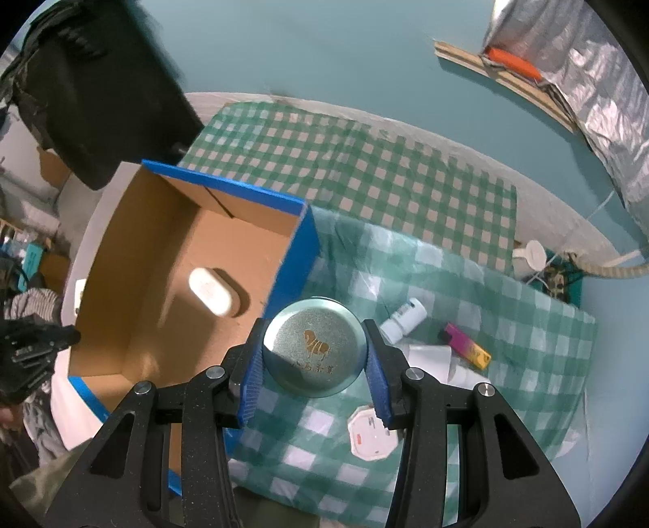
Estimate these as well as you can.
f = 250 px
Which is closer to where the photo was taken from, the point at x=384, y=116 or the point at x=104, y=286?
The point at x=104, y=286.

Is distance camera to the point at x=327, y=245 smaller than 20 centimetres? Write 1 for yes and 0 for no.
0

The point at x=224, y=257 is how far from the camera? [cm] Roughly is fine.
31 centimetres.

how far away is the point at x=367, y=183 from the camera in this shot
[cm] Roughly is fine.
68 centimetres.

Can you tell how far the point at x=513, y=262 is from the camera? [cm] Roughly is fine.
73 centimetres.

